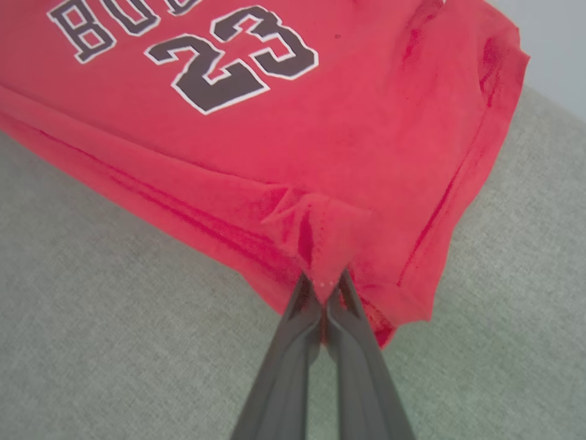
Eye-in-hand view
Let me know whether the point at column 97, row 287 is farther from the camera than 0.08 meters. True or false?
True
